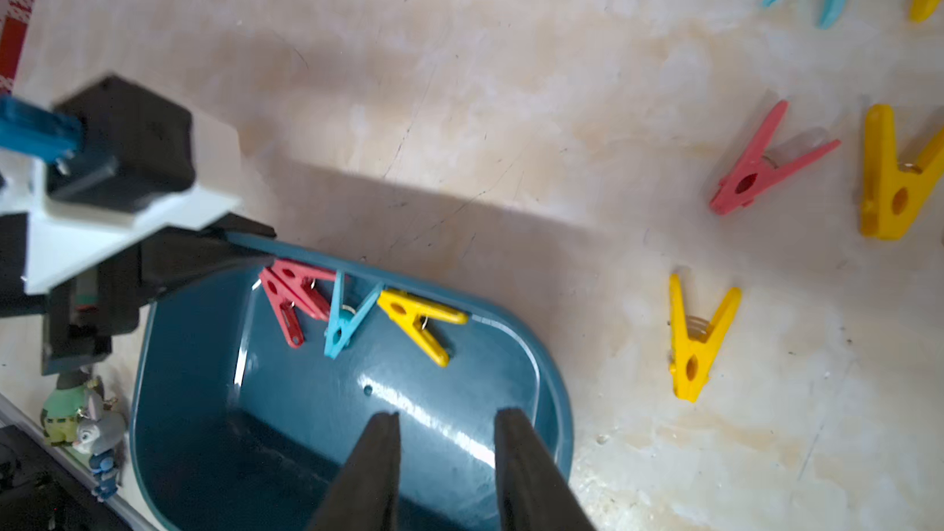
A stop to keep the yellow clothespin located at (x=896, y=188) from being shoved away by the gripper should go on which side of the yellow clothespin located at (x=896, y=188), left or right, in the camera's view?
right
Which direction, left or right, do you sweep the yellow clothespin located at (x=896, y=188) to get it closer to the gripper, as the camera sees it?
left
